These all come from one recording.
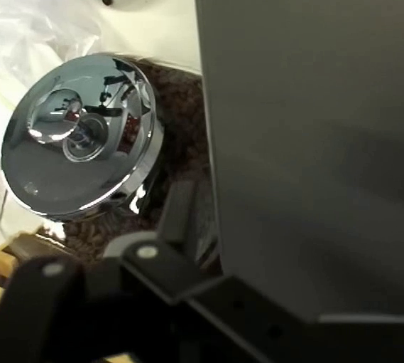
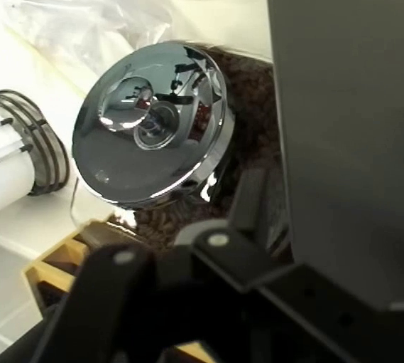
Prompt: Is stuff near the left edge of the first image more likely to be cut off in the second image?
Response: No

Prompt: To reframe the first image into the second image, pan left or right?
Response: Left

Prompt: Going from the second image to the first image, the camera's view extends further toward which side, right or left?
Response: Right

